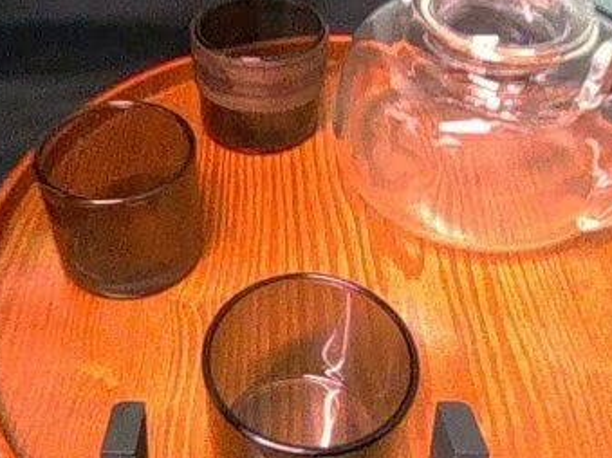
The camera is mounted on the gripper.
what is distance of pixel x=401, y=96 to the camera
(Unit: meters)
~0.301 meters
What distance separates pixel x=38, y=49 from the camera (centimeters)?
~45.2 centimeters
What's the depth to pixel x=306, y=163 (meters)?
~0.371 meters
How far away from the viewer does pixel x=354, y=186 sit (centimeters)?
~33.7 centimeters
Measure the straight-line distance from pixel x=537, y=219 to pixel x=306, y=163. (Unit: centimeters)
~12.3 centimeters
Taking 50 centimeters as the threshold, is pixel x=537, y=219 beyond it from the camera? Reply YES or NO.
NO
